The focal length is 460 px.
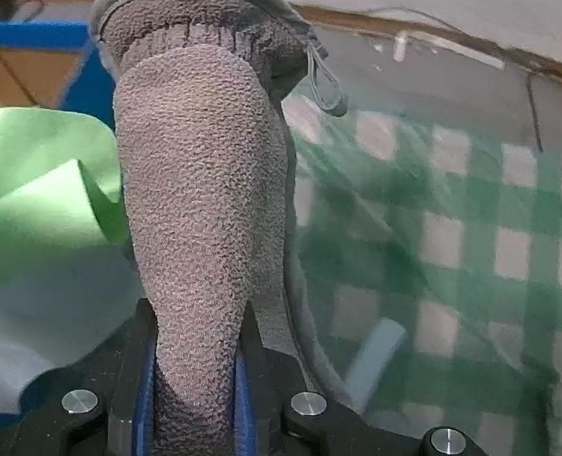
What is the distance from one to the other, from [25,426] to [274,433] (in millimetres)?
43

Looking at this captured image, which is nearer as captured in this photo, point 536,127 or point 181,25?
point 181,25

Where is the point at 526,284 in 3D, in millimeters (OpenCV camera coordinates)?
(184, 43, 308)

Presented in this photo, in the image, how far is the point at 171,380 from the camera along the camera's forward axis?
92 millimetres

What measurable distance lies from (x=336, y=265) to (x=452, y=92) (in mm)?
642

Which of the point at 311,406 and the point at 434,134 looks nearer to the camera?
the point at 311,406

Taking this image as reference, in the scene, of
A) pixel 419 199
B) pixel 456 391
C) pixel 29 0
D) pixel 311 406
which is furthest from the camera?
pixel 29 0

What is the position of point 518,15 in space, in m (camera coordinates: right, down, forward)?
(0.468, -0.382, 0.728)

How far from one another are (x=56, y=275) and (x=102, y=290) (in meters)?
0.016

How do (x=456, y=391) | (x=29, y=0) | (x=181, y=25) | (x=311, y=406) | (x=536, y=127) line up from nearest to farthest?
(x=311, y=406)
(x=181, y=25)
(x=456, y=391)
(x=536, y=127)
(x=29, y=0)

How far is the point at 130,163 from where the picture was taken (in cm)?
11.7

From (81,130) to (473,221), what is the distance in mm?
275

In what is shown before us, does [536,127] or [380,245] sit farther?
[536,127]

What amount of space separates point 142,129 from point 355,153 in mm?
234

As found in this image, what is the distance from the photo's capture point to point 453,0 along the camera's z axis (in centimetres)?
74.8

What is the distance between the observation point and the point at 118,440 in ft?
0.224

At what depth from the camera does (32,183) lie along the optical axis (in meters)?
0.129

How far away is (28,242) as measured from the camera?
128 millimetres

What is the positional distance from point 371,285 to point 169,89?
223mm

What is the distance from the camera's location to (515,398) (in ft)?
0.921

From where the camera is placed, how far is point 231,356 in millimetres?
96

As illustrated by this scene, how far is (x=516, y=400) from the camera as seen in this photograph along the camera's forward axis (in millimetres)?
280

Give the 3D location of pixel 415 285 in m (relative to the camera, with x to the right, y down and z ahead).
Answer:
(0.093, 0.040, 0.308)
